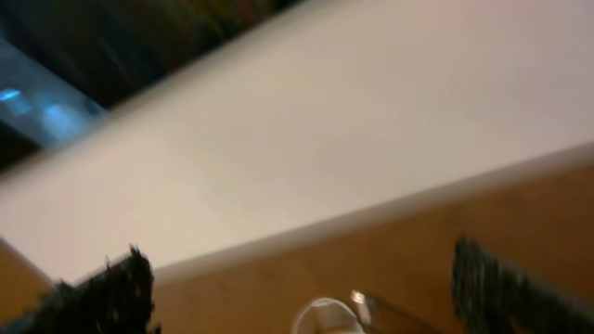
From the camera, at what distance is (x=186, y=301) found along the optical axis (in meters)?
0.65

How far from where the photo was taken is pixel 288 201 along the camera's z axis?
601mm

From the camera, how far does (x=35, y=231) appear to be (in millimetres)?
753

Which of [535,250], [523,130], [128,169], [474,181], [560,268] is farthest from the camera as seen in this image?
[128,169]

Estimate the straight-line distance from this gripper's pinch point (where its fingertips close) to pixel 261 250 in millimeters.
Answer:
602

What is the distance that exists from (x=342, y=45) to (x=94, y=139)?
1.692ft

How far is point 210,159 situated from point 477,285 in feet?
1.78

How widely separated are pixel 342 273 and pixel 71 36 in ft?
2.06

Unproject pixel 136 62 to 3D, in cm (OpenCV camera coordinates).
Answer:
(-27.4, -17.9, 52.1)

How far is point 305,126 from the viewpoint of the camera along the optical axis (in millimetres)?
522

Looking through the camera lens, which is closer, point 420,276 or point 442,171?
point 420,276

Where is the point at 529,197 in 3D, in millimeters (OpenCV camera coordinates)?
(356, 48, 451)

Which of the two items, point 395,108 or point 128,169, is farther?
point 128,169

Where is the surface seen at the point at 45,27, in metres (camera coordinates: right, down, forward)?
(-0.440, -0.244, 0.526)

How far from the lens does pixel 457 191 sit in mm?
534

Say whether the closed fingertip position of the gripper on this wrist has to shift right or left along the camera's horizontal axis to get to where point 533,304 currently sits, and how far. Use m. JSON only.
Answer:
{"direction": "right", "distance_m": 0.051}

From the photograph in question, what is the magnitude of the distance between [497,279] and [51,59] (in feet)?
2.38

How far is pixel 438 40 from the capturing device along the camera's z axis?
1.414 ft

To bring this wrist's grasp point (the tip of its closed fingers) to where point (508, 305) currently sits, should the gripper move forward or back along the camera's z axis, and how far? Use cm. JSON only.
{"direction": "back", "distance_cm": 2.2}

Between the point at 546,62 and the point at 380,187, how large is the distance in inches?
11.95

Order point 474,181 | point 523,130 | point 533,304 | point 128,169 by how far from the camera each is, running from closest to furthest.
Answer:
1. point 533,304
2. point 523,130
3. point 474,181
4. point 128,169

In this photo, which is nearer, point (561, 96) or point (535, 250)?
point (535, 250)

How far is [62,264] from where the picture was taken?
31.66 inches

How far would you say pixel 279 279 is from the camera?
567 millimetres

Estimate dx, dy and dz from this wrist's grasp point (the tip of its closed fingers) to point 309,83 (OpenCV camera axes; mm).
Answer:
(25, -167, 393)

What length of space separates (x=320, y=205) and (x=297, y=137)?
0.486 ft

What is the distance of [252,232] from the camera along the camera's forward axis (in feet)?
2.14
